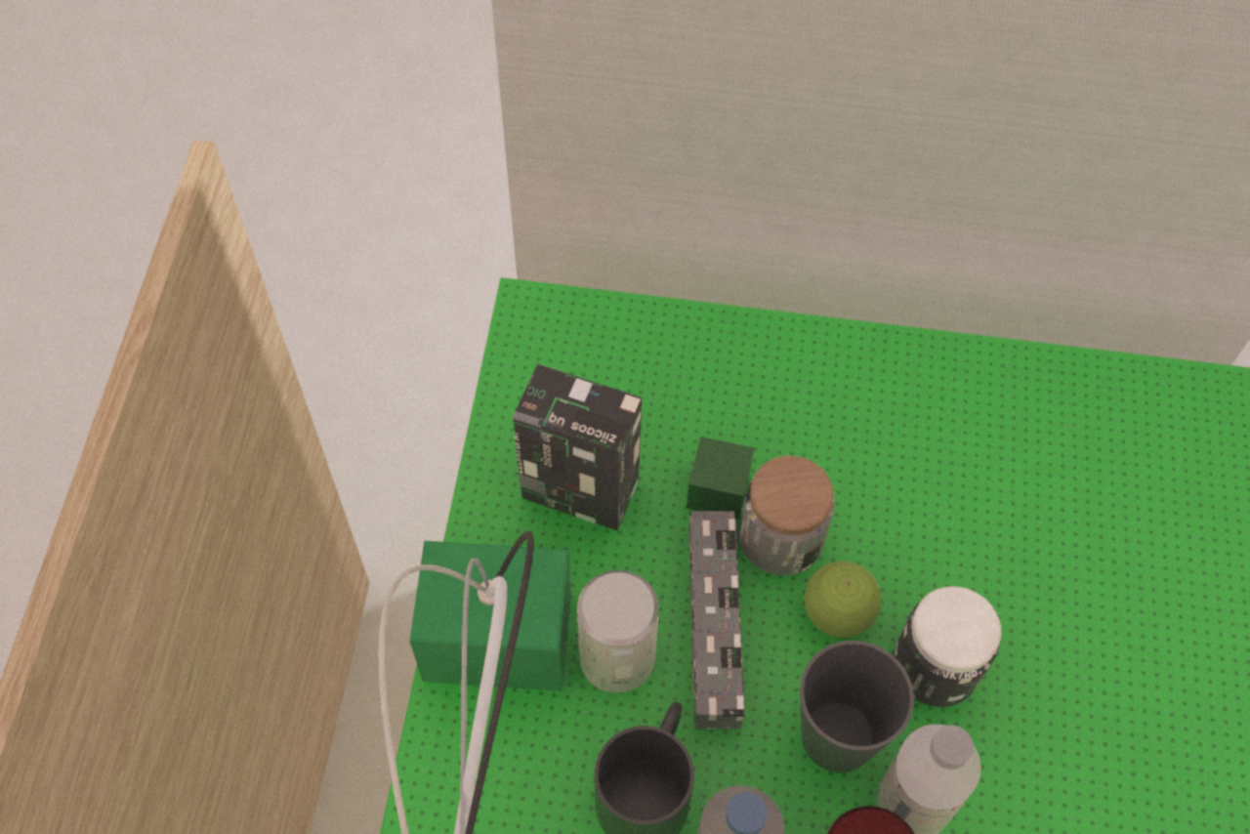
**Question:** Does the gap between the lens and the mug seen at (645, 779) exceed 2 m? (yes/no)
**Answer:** no

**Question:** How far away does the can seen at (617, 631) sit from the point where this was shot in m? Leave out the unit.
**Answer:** 1.20

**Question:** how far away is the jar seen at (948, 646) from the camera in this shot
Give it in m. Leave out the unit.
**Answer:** 1.22

